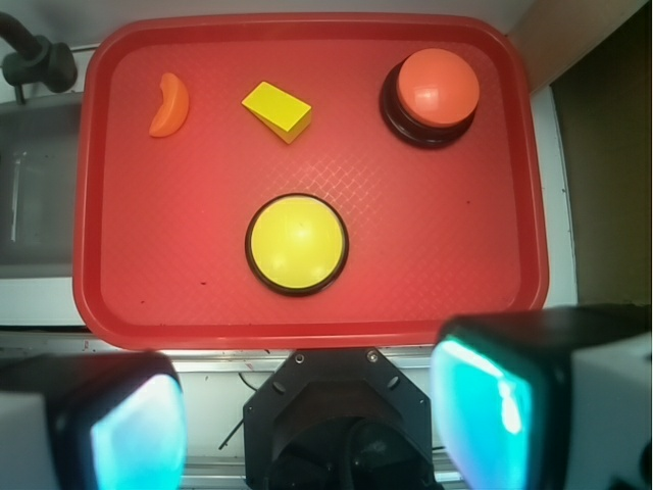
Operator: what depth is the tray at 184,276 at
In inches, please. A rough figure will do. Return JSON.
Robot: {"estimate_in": 11}
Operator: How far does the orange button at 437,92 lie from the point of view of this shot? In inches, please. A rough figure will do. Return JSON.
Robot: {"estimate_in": 11}
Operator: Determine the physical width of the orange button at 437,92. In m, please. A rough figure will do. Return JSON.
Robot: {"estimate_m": 0.07}
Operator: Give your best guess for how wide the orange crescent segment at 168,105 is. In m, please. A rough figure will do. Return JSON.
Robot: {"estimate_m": 0.02}
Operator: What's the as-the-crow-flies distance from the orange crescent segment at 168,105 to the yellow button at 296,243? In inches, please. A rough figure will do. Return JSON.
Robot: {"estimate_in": 7}
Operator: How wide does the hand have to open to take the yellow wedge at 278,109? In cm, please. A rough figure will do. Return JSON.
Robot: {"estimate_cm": 3}
